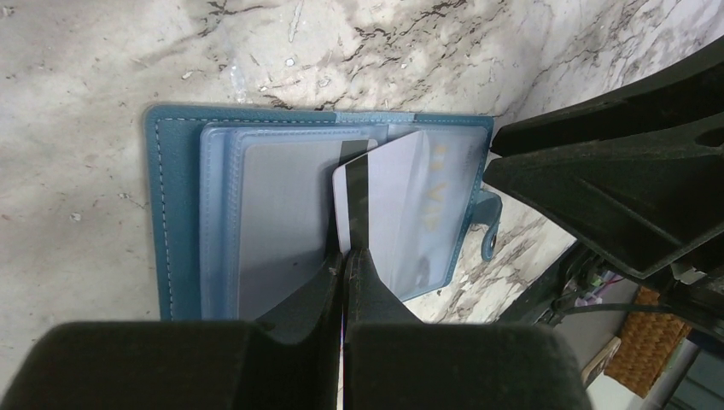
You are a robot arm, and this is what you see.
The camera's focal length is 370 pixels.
What distance separates point (677, 192) from the camera? Give it in mm. Tell me briefly.
It's roughly 141 millimeters from the lens.
Depth to point (590, 211), please. Give it in mm. Tell me briefly.
Around 161 millimeters.
Would you say point (335, 218) sits under 80 millimeters away from the camera?
no
How much more distant from the viewpoint is point (593, 89) than point (282, 306)? Give it in mm. Tell me briefly.
Approximately 169 millimeters.
Point (556, 104) is how far from the camera? Give it in mm. Tell me briefly.
Around 232 millimeters.
Is point (446, 292) nearer than 200 millimeters to the camera or not?
no
Measure the straight-line distance from point (335, 218) to point (282, 306). Give it in mm. Tell me briefly.
60 millimeters or so.
